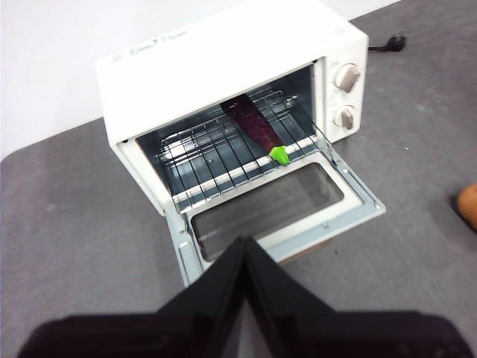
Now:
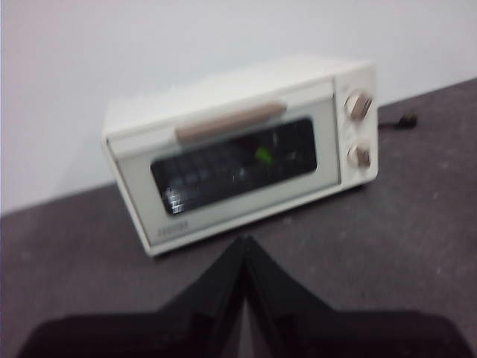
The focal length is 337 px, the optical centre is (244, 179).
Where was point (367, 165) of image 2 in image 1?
[350, 127]
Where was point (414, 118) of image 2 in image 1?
[403, 39]
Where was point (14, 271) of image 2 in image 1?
[43, 224]
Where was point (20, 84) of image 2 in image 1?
out of view
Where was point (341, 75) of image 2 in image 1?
[332, 53]
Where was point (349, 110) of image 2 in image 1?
[337, 84]
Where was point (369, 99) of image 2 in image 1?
[356, 74]
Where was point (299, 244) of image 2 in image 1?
[287, 200]
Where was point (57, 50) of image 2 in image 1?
out of view
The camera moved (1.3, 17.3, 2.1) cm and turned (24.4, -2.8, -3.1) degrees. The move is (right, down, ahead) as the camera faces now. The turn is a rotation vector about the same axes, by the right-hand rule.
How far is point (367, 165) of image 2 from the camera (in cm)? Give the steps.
Same point in image 1: (350, 127)
Lens distortion: small
Without the rotation = (350, 127) rotated by (-24.4, 2.8, 3.1) degrees = (371, 280)
Parallax in y = 280 - 165 = 115 px
Pixels from centre = 280 - 179 = 101 px
Depth = (focal length × move down - pixels from centre × move ahead) / parallax = (337 × 17.3 - 101 × 2.1) / 115 = (5830.1 - 212.1) / 115 = 5618 / 115 = 48.9 cm
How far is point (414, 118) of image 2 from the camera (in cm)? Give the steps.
Same point in image 1: (403, 39)
Lens distortion: small
Without the rotation = (403, 39) rotated by (-24.4, 2.8, 3.1) degrees = (415, 197)
Parallax in y = 197 - 118 = 79 px
Pixels from centre = 197 - 179 = 18 px
Depth = (focal length × move down - pixels from centre × move ahead) / parallax = (337 × 17.3 - 18 × 2.1) / 79 = (5830.1 - 37.8) / 79 = 5792.3 / 79 = 73.3 cm
